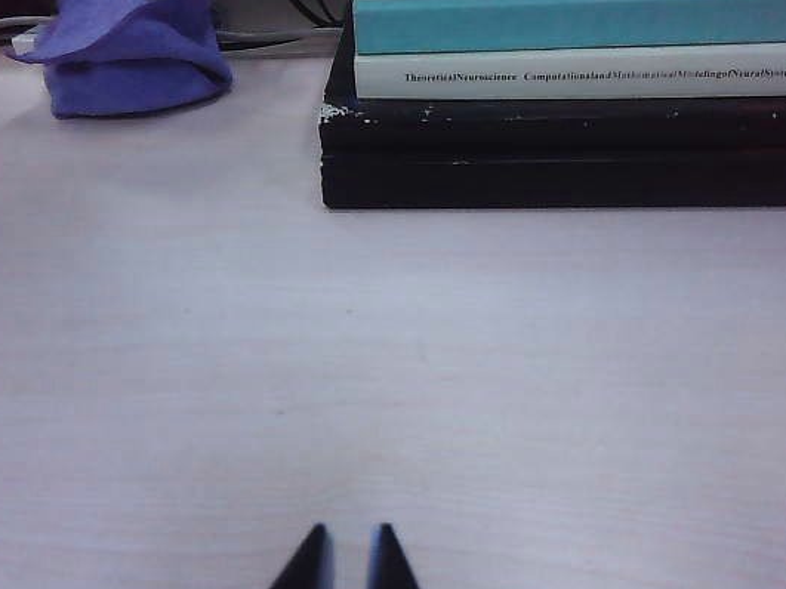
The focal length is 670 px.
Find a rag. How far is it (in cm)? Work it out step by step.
Position in the image: (132, 34)
Edge pixels: (37, 63), (210, 14)
Size in pixels = sqrt((210 - 37)**2 + (63 - 14)**2) = 180 px
Actual size ~ 12.1 cm
Distance from the camera = focal length * actual size / size in pixels = 670 * 12.1 / 180 = 45.0 cm
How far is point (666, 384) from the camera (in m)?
0.265
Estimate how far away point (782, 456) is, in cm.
23.8
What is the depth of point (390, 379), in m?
0.271
